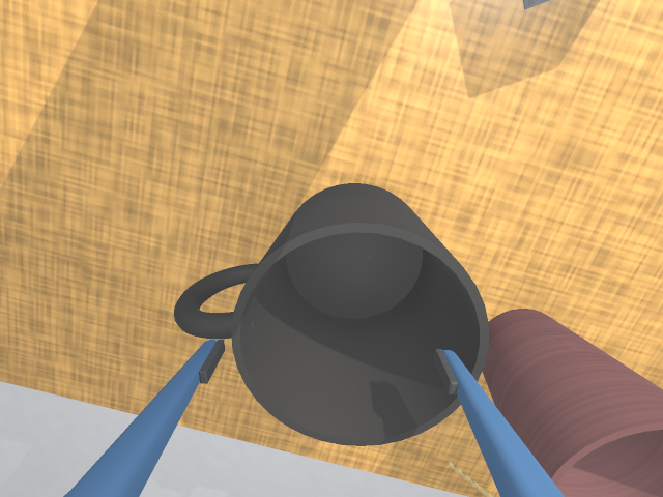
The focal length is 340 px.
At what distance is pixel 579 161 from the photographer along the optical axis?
0.592ft

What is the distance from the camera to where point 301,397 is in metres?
0.138

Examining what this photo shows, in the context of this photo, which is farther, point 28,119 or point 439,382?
point 28,119

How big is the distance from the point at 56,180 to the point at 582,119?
0.287 m

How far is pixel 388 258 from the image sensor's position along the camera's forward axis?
198 millimetres

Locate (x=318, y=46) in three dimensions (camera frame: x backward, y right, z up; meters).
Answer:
(-0.170, -0.006, 0.100)

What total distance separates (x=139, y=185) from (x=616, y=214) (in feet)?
0.874

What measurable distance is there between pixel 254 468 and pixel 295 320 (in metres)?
1.567

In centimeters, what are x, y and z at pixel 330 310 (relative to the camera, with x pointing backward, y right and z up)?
(-20.9, 0.0, -3.8)

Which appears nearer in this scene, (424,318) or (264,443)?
(424,318)

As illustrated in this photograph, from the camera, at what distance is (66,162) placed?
19.3 centimetres

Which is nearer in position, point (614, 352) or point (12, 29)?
point (12, 29)

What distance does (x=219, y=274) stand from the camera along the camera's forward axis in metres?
0.172

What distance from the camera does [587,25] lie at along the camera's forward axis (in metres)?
0.162

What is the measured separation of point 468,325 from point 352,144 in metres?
0.110

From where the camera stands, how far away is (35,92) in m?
0.182

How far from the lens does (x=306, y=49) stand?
170 mm

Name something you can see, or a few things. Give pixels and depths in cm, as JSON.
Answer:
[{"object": "cup", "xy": [576, 407], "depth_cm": 12.8}, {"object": "mug", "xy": [348, 320], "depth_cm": 20.8}]
